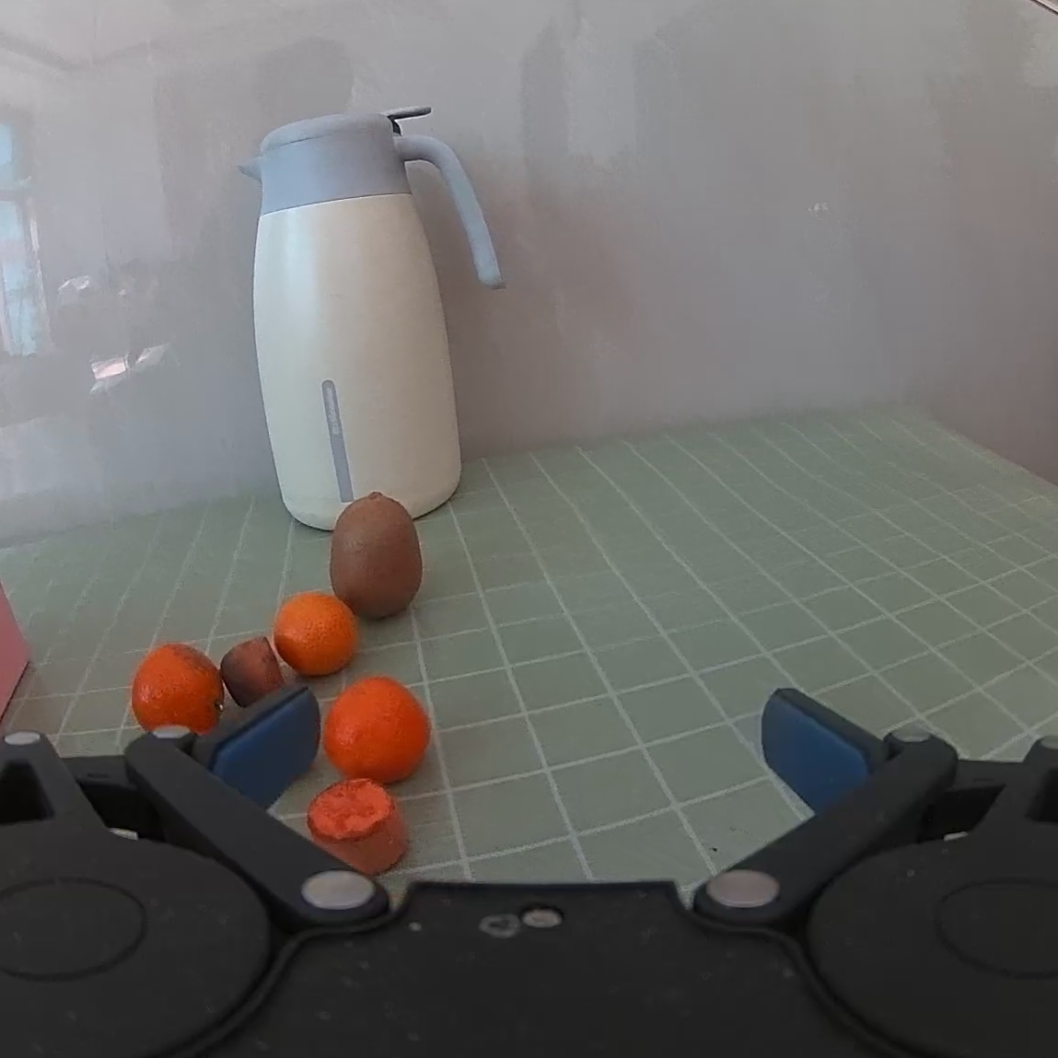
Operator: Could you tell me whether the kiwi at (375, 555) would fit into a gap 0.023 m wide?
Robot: no
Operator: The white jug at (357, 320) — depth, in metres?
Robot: 0.381 m or so.
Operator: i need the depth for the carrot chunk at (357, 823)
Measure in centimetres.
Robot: It's about 19.1 cm away.
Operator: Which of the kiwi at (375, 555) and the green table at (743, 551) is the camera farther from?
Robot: The more distant is the green table.
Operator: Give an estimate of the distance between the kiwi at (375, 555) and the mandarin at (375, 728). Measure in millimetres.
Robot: I get 109 mm.
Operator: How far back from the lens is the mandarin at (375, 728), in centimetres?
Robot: Roughly 22.4 cm.
